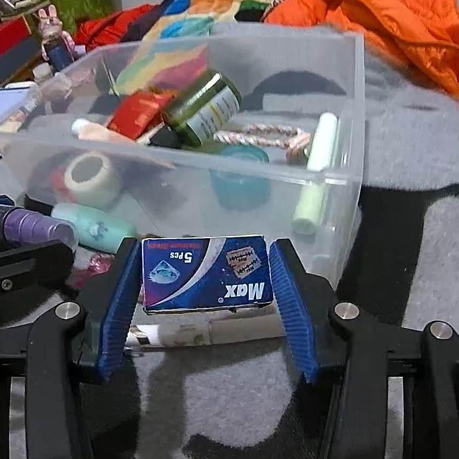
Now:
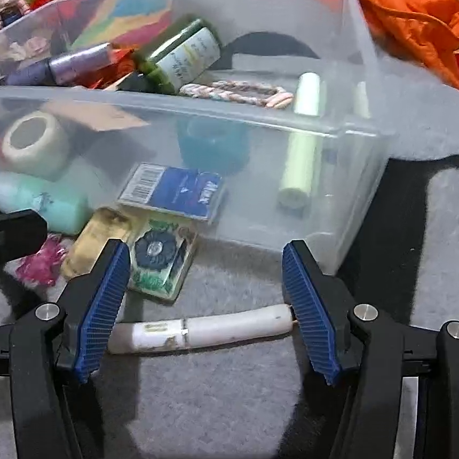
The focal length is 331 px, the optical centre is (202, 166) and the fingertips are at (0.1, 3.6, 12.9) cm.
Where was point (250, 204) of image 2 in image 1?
[270, 231]
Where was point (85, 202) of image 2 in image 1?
[134, 230]
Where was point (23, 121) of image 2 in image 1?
[82, 159]
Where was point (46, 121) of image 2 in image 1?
[101, 159]
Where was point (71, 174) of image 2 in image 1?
[122, 206]
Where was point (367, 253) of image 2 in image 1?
[365, 273]
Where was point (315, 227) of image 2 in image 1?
[319, 250]
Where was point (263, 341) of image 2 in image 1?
[273, 340]
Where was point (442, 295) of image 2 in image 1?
[433, 310]
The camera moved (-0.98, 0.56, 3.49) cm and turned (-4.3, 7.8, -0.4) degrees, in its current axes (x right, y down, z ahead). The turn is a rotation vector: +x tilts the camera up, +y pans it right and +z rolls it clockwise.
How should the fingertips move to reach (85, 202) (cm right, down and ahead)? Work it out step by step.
Match in image 1: (134, 230)
Lens distortion: small
Corrected for the turn = (134, 230) rotated by (4.3, -7.8, 0.4) degrees = (86, 206)
Shift in y = 206 - 202 = 4 px, too small to triangulate
Estimated depth: about 15.4 cm
Right of the camera: about -5.8 cm
Down from the camera: about 1.8 cm
From the fingertips = (right, down, depth) - fingertips = (-5.8, 1.8, 15.4) - (0.1, 3.6, 12.9) = (-5.9, -1.8, 2.5) cm
Between the fingers? no
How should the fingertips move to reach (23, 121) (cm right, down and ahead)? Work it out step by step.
Match in image 1: (82, 159)
Lens distortion: too large to triangulate
Estimated depth: about 13.1 cm
Right of the camera: about -8.0 cm
Down from the camera: about -2.0 cm
From the fingertips = (right, down, depth) - fingertips = (-8.0, -2.0, 13.1) - (0.1, 3.6, 12.9) = (-8.1, -5.6, 0.2) cm
Between the fingers? no
